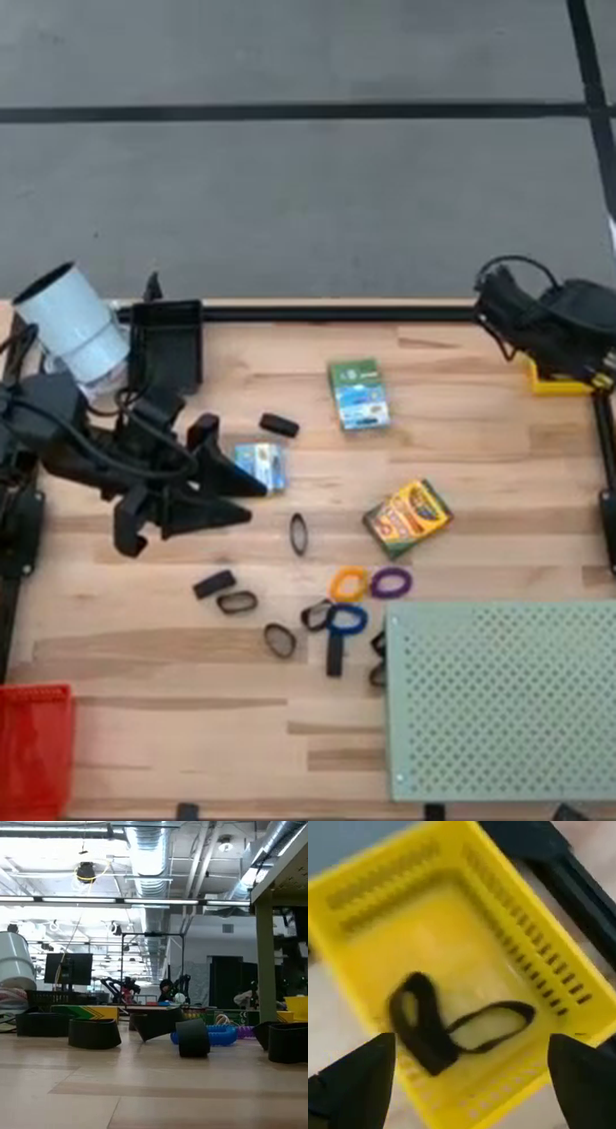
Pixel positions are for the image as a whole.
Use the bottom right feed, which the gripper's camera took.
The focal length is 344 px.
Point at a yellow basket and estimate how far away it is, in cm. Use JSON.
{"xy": [461, 976], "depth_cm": 23.0}
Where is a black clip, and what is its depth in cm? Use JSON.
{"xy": [422, 1023], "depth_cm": 20.4}
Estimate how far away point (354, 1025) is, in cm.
22.3
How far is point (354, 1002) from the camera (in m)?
0.166
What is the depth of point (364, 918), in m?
0.226
